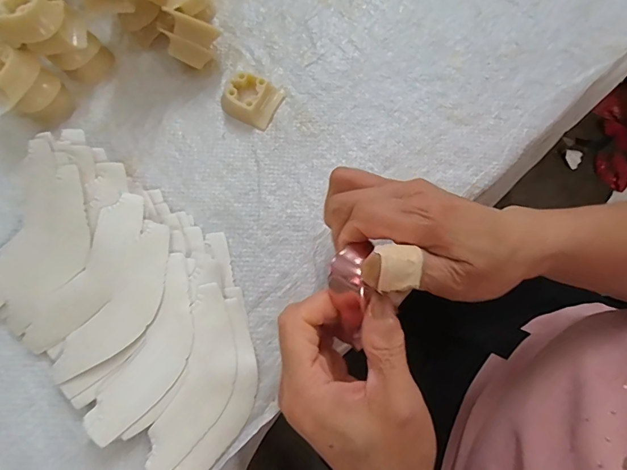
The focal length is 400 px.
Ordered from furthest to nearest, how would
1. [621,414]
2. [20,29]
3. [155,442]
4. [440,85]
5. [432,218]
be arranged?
[440,85], [20,29], [155,442], [621,414], [432,218]

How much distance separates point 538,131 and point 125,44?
353 millimetres

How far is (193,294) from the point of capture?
10.58 inches

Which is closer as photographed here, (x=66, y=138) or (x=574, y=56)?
(x=66, y=138)

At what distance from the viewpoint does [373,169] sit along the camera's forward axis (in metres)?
0.311

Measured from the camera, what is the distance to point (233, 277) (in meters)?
0.285

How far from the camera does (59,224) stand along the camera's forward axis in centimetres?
26.5

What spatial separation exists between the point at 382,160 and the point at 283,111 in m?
0.090

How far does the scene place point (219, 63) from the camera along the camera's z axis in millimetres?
337

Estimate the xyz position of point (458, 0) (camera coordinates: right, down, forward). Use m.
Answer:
(0.130, -0.210, 0.357)

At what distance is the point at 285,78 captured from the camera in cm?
33.4

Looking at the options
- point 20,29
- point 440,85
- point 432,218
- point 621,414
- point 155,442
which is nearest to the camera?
point 432,218

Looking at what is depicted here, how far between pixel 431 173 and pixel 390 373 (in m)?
0.180

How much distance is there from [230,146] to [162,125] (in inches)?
2.33

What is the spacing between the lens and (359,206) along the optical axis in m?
0.202

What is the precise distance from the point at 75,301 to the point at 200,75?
0.660 feet

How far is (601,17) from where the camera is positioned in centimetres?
35.2

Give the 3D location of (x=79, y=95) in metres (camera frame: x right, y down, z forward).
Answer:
(-0.195, -0.116, 0.330)

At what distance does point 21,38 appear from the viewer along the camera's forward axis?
0.279 meters

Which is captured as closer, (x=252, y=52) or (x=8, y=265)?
(x=8, y=265)

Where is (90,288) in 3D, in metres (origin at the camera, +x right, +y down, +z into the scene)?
(-0.148, 0.035, 0.263)

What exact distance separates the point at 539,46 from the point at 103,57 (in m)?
0.374

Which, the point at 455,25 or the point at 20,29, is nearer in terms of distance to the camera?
the point at 20,29
